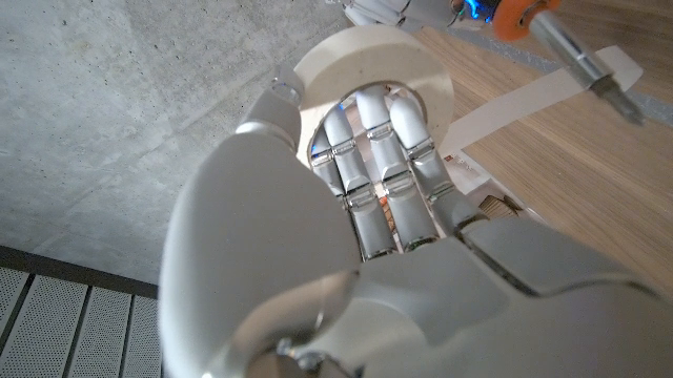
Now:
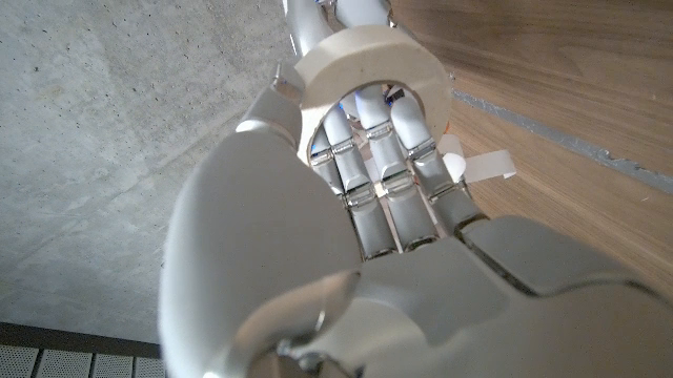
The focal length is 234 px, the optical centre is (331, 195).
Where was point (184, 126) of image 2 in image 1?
[204, 87]
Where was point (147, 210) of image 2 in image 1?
[173, 170]
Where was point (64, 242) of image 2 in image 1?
[102, 194]
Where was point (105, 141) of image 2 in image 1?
[132, 99]
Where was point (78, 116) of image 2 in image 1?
[105, 72]
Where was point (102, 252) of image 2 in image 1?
[135, 206]
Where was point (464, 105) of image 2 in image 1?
[503, 60]
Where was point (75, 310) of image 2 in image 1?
[115, 256]
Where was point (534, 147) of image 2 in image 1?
[587, 110]
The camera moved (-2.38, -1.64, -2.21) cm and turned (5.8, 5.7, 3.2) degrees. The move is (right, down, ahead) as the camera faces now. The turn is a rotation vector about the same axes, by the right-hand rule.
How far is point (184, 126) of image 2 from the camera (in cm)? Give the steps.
Same point in image 1: (204, 87)
Lens distortion: small, but non-square pixels can throw off triangulation
Depth ≈ 83.5 cm
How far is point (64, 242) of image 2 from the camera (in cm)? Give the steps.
Same point in image 1: (102, 194)
Lens distortion: small
With the camera's turn undone = (102, 194) rotated by (-5.8, -5.7, -3.2) degrees = (50, 234)
Disparity in x = 50 − 64 = -14 px
Pixels from centre = 50 − 331 = -281 px
Depth = (focal length × move right − pixels from centre × move ahead) / disparity = (234 × (-2.38) − (-281) × (-2.21)) / (-14) = (-556.92 − 621.01) / (-14) = -1177.93 / (-14) = 84.1 cm
